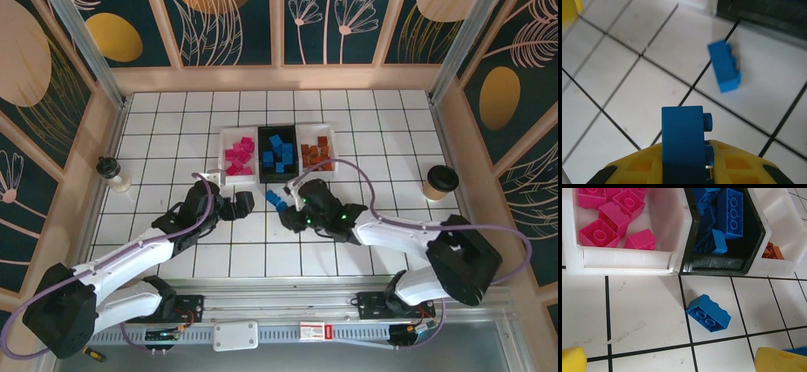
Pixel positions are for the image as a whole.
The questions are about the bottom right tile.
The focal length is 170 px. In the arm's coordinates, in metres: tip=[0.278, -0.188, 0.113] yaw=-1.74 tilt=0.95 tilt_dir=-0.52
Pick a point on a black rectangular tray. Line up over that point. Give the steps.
Black rectangular tray: pixel (716, 262)
Going straight down, the gripper lands at: (627, 361)
Error right in the image: about 0.098 m
Error up in the image: about 0.122 m
Image right, in the arm's axes = (cos(yaw), sin(yaw)) = (cos(-1.74), sin(-1.74)) = (-0.168, -0.986)
Image up, in the arm's axes = (-sin(yaw), cos(yaw)) = (0.986, -0.168)
Move = error right * image right + error up * image up = 0.098 * (-0.168, -0.986) + 0.122 * (0.986, -0.168) = (0.104, -0.117) m
Goal = tip + move = (0.278, -0.188) + (0.104, -0.117) = (0.382, -0.305) m
Length of the move = sqrt(0.104^2 + (-0.117)^2) = 0.157 m
Lined up before the move (within 0.02 m)? 0.157 >= 0.02, so no
